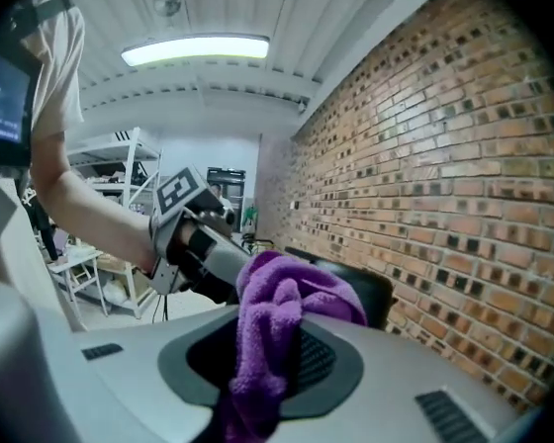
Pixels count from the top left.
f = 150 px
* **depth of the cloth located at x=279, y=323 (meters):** 0.075
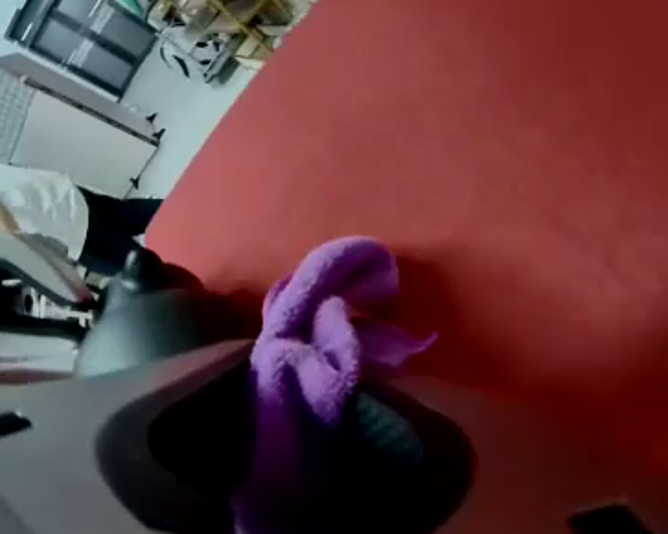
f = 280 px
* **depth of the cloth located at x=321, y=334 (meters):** 0.103
